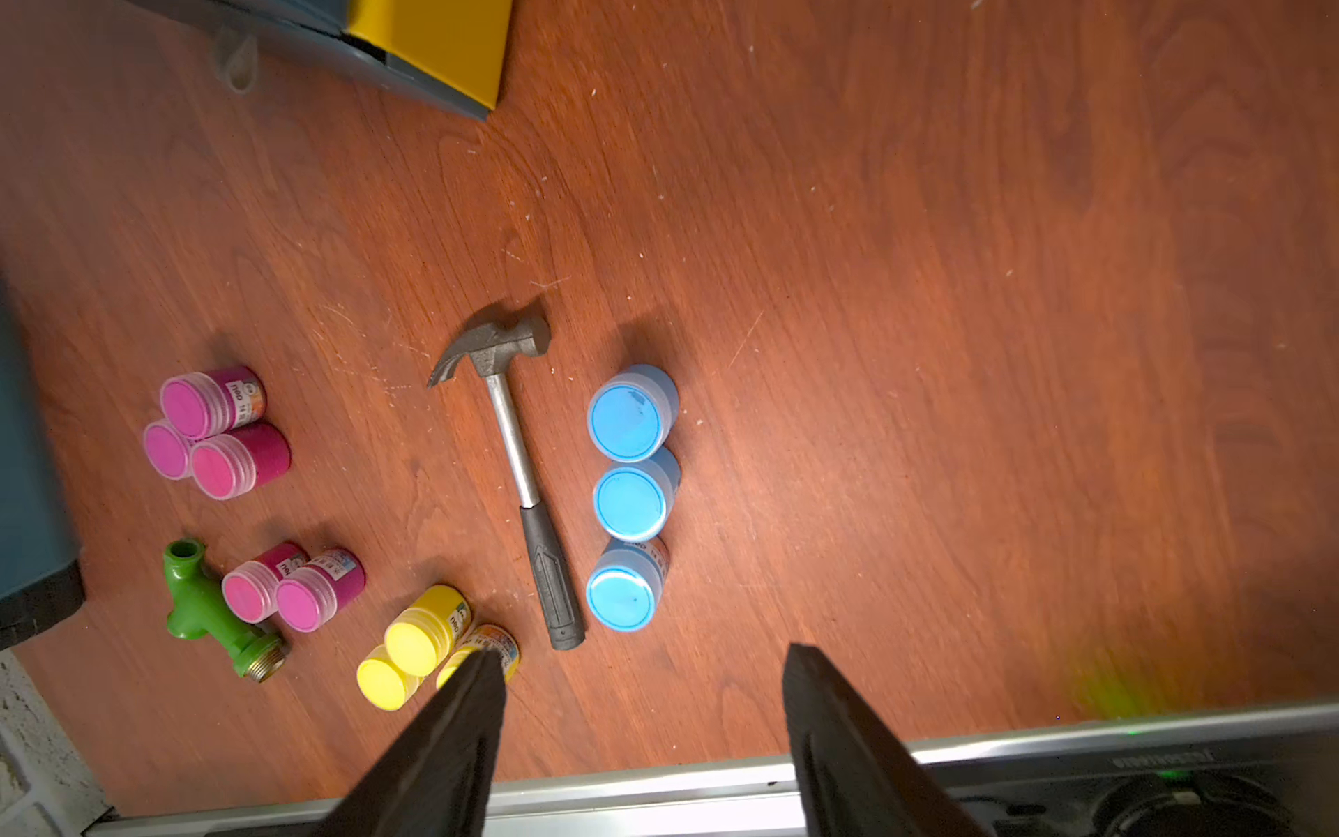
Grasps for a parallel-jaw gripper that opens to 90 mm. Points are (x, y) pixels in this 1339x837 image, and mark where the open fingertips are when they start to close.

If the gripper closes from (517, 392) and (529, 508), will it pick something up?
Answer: No

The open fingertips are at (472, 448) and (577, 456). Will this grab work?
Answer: Yes

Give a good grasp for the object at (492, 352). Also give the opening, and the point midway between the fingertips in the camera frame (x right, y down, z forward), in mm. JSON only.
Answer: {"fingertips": [[489, 467], [570, 474]], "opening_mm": 45, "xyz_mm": [-60, 28, 239]}

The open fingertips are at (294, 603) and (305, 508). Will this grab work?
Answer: No

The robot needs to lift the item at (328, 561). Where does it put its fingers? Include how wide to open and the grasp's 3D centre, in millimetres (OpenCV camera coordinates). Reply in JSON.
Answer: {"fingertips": [[306, 541], [361, 615]], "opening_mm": 54, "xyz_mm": [-191, 96, 288]}

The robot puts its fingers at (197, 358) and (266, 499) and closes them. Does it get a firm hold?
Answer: Yes

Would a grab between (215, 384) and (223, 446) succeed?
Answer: No

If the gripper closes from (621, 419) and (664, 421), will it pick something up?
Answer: No

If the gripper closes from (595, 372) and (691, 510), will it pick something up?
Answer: Yes

